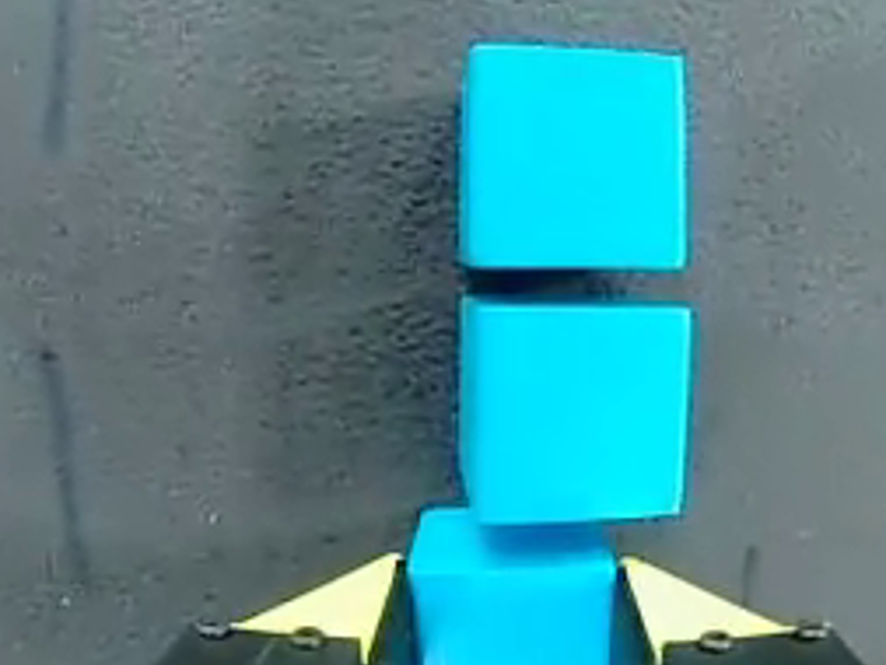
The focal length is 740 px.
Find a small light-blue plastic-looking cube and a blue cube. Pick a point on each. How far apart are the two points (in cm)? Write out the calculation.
Small light-blue plastic-looking cube: pixel (572, 131), depth ≈ 9.6 cm
Blue cube: pixel (572, 386), depth ≈ 9.8 cm
Gap in the image plane ≈ 3.4 cm
Depth gap = 9.8 - 9.6 = 0.2 cm
Distance = √(gap in the image plane² + depth gap²) = √(3.4² + 0.2²) = 3.4 cm
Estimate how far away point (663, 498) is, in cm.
10.0
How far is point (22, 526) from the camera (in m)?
0.12
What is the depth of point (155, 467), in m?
0.12
